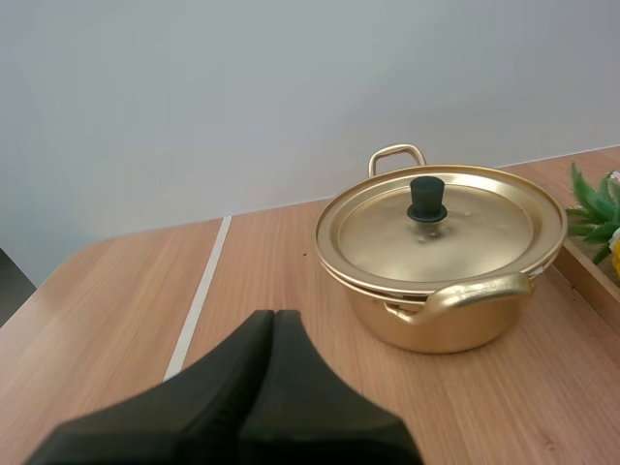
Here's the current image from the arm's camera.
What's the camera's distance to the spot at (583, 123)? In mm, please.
441
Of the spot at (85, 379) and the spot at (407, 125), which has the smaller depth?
spot at (85, 379)
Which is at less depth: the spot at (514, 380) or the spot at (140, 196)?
spot at (514, 380)
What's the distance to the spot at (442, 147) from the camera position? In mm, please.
456
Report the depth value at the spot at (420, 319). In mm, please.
207
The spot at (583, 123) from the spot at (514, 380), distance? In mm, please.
359
